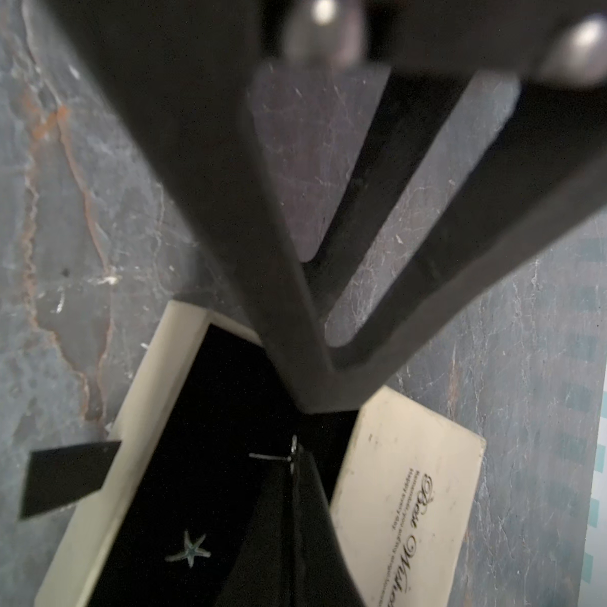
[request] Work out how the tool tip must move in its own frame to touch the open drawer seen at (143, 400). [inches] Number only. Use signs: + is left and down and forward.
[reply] +1.5, -1.0, +0.1
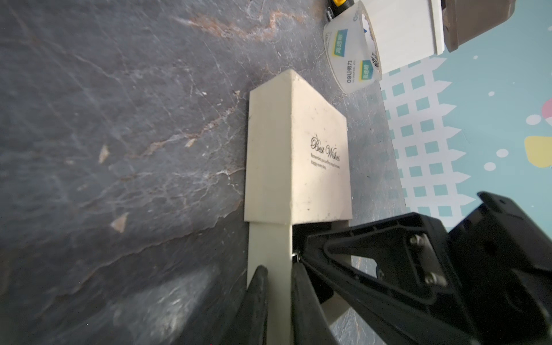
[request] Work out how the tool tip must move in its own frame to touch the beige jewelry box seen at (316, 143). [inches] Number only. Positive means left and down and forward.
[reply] -1.0, -1.8, +2.2
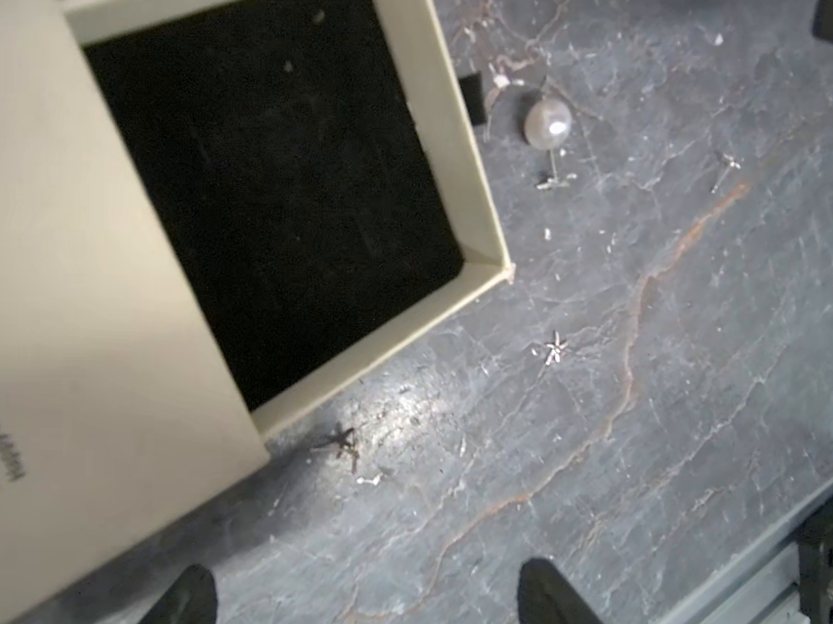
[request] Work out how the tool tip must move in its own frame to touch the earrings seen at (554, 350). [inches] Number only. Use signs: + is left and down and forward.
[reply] -2.6, -0.2, +3.2
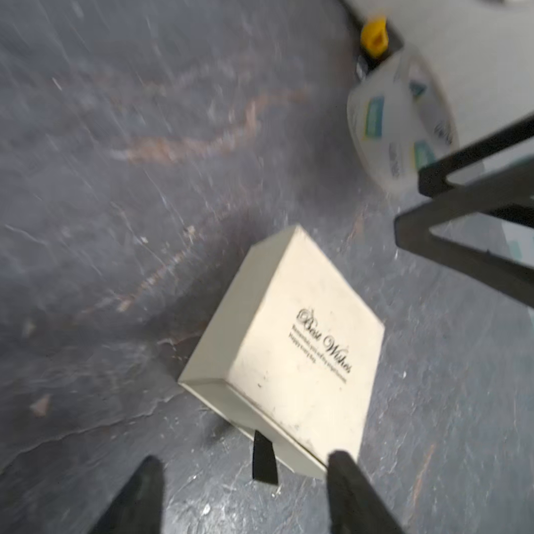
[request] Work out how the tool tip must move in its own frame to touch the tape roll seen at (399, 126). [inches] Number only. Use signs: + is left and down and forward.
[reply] -4.9, -2.8, +9.0
